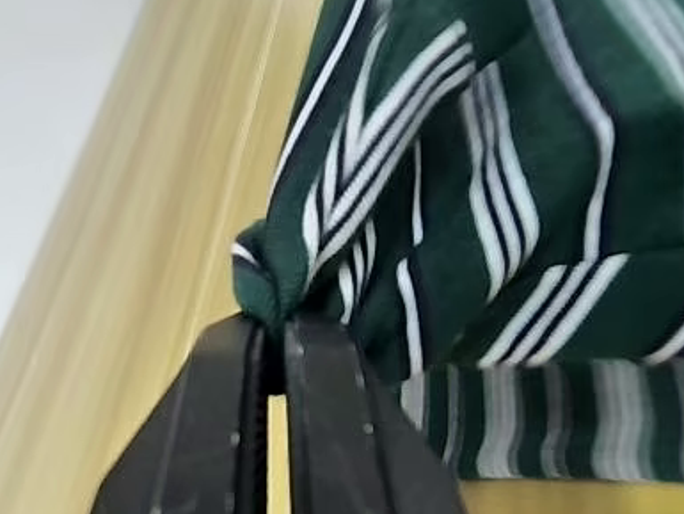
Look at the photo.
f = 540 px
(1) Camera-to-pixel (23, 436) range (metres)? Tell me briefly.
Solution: Approximately 0.421 metres.
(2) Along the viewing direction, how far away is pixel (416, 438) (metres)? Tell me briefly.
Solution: Approximately 0.065 metres.
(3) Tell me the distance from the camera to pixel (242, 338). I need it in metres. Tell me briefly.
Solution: Around 0.078 metres.
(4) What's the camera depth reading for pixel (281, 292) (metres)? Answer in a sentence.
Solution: Pixel (281, 292) sits about 0.087 metres away.
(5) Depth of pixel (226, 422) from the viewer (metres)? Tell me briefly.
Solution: Depth: 0.063 metres.
